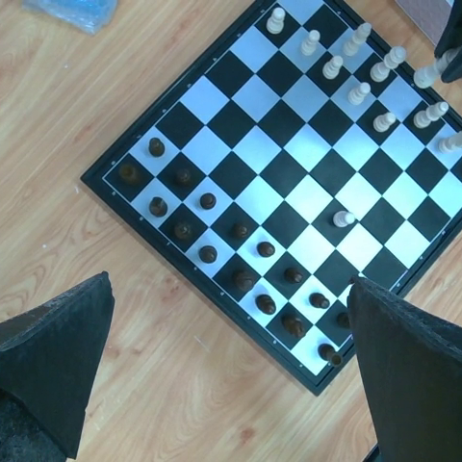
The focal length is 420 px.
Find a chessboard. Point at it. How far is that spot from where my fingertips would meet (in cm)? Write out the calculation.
Where the fingertips would meet: pixel (229, 284), depth: about 14.9 cm
Chessboard: pixel (252, 156), depth: about 41.3 cm
Ahead = object depth - fingertip depth = 41.3 - 14.9 = 26.4 cm
Right of the fingertips: about 2.0 cm
Down from the fingertips: about -9.5 cm
Distance = sqrt(ahead^2 + right^2 + down^2) = sqrt(26.4^2 + 2.0^2 + (-9.5)^2) = 28.1 cm
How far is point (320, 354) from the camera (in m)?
0.41
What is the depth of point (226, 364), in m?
0.43
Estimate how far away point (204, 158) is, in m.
0.41
